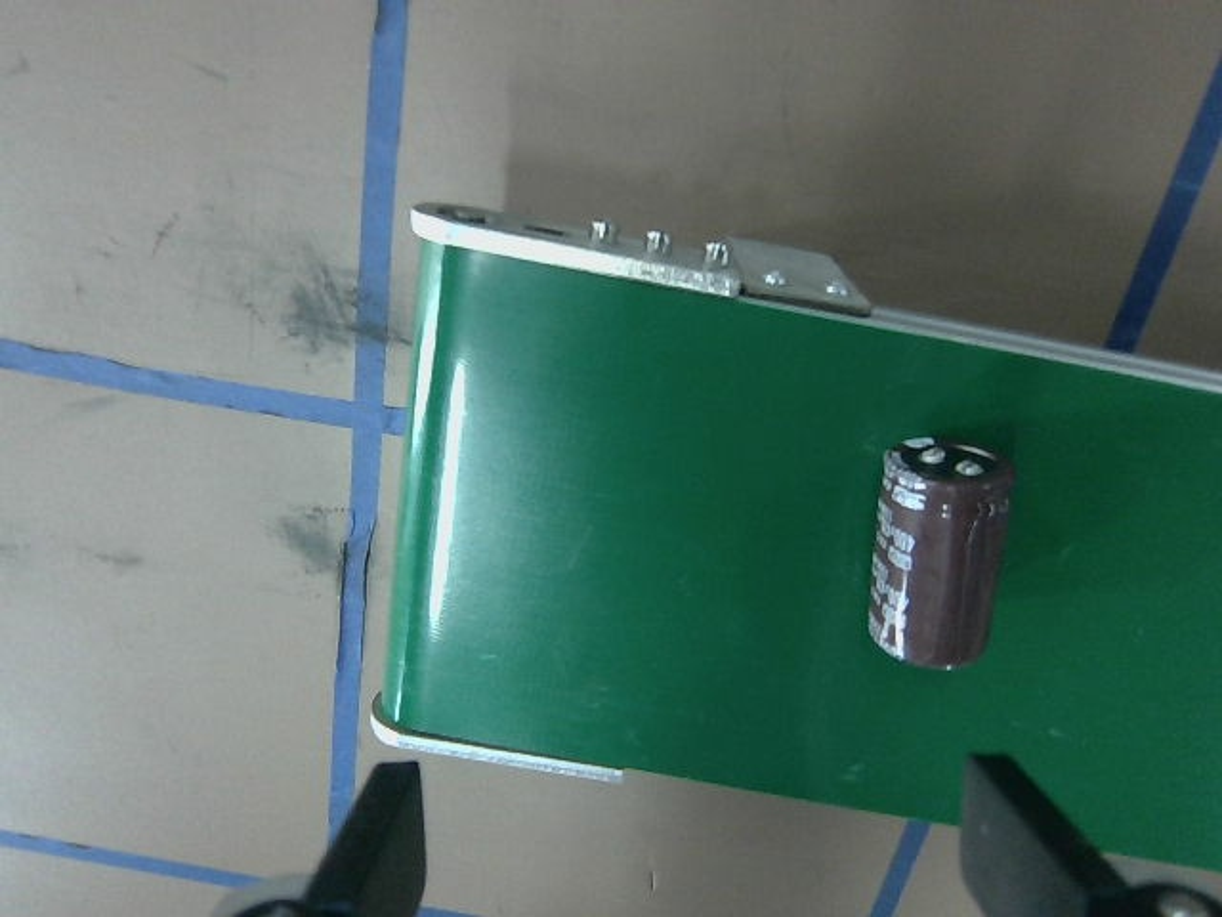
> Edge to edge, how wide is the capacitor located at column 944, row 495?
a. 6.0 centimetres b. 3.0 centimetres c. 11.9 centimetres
b
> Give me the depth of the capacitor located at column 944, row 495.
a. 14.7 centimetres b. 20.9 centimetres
b
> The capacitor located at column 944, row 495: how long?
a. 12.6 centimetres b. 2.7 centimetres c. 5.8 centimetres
c
